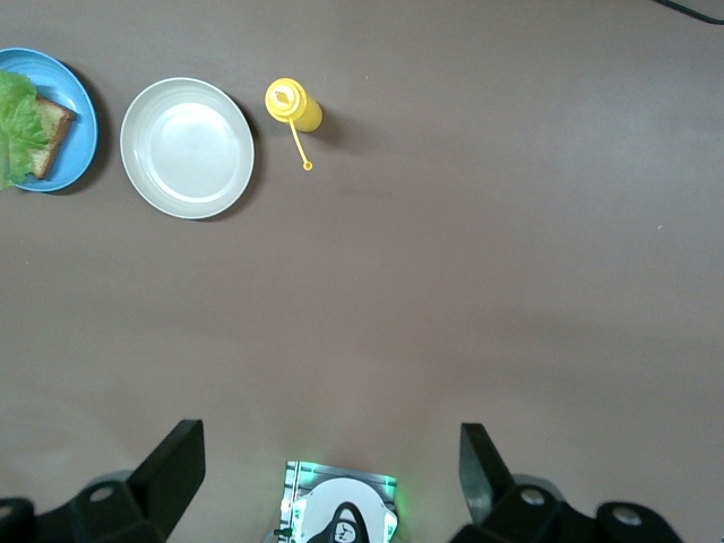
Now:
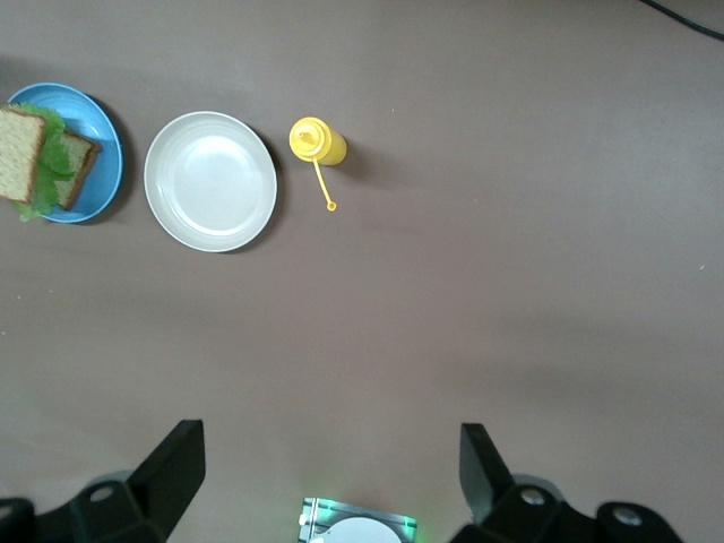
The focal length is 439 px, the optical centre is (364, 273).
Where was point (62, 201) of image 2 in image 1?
[36, 170]
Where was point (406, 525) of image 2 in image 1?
[387, 484]
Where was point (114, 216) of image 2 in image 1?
[90, 185]
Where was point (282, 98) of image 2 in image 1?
[257, 65]
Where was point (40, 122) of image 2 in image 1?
[10, 88]
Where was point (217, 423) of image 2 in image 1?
[200, 392]
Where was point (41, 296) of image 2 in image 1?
[16, 268]
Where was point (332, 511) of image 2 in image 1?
[314, 474]
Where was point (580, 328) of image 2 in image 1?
[549, 287]
